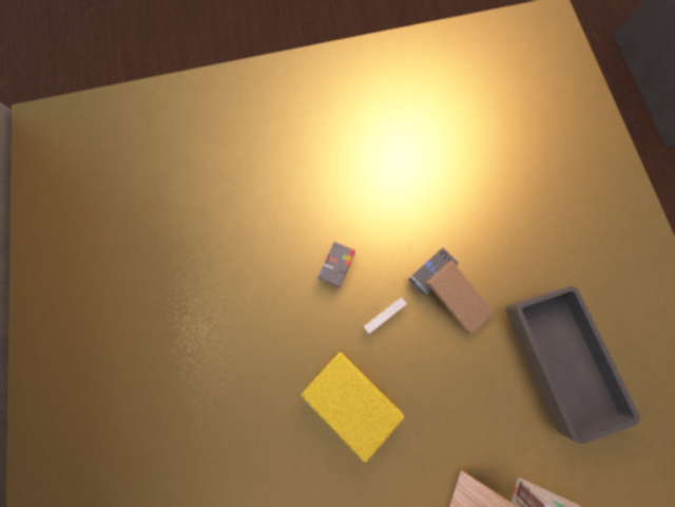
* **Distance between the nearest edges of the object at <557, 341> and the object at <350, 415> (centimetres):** 19
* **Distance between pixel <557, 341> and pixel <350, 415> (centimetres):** 30
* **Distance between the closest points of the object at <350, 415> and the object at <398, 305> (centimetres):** 4
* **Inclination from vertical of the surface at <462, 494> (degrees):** 49
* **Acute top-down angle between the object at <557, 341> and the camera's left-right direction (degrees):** 72
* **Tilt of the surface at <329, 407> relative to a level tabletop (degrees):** 0
